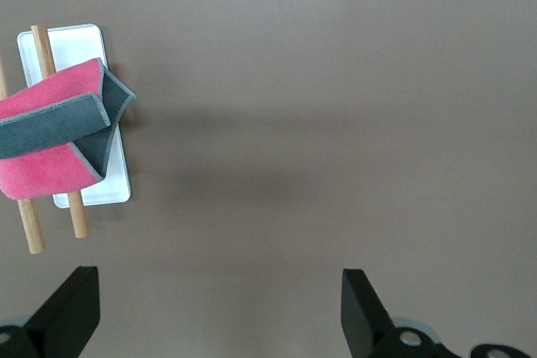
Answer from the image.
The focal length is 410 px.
Say right or left: which way should the cloth at pixel <44, 137> move to be centred horizontally in this photo?
Answer: Right
Assume the gripper stays where it is. Does the sticks at pixel <30, 226> need to move right to align with it? Yes or no?
Answer: Yes
To place the sticks at pixel <30, 226> at the cloth at pixel <44, 137>, would a person move it down or up in the picture?
Answer: Up
